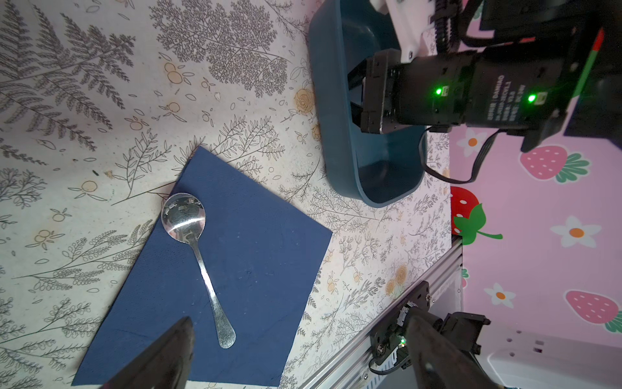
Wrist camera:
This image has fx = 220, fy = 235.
Rotate the picture 90 degrees anticlockwise: which edge, top or bottom, is the silver spoon seen at [182, 215] now closer to?
bottom
If something struck the silver spoon seen at [182, 215] on its left as seen in the photo, would the silver spoon seen at [182, 215] move toward the middle or the edge of the frame?
the middle
